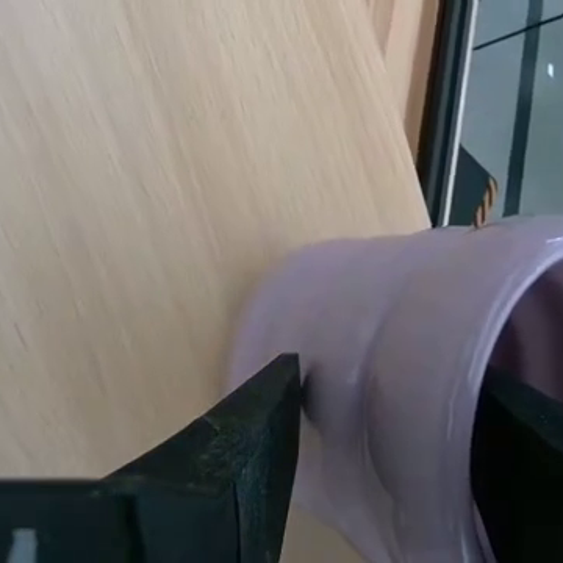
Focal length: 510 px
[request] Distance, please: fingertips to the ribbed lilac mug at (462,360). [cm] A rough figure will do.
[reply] Distance is 3 centimetres.
